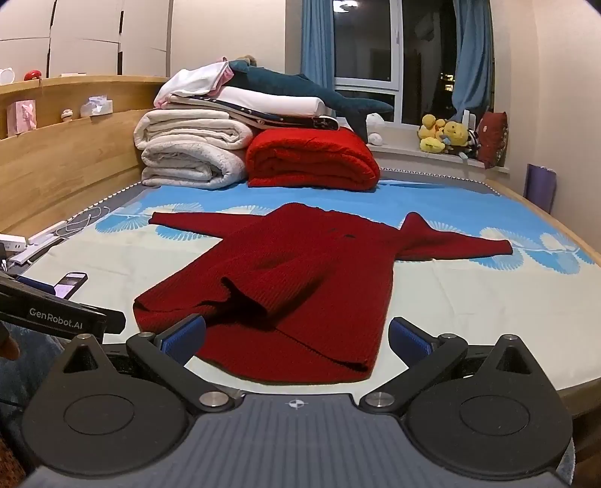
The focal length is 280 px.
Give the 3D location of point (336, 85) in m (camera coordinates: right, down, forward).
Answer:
(0.352, -1.471, 2.173)

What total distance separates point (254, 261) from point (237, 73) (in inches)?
44.17

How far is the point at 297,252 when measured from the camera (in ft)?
2.037

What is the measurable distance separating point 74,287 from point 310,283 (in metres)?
0.540

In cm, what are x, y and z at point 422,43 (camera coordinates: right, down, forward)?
(112.1, -185.3, 181.3)

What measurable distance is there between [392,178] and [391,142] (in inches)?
15.43

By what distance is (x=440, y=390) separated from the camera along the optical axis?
5.6 centimetres

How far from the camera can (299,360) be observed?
1.207ft

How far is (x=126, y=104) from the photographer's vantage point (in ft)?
3.628

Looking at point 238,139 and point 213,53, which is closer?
point 238,139

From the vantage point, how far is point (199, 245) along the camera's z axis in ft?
2.260

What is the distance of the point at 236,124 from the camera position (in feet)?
3.746

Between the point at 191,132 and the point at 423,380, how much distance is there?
1342mm

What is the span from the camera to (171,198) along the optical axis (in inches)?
41.91

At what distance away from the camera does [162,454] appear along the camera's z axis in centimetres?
3.7

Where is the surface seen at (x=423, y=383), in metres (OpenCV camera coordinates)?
(0.033, 0.035, 0.062)

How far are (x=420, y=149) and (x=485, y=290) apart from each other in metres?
1.335

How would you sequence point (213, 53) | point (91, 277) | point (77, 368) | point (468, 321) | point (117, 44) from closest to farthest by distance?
point (77, 368) → point (468, 321) → point (91, 277) → point (117, 44) → point (213, 53)

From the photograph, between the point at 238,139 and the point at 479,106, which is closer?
the point at 238,139

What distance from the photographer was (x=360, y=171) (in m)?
1.114

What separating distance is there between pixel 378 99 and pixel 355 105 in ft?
4.133

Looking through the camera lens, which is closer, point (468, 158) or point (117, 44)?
point (117, 44)

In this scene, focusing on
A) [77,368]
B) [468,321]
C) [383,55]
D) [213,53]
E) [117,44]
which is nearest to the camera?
[77,368]
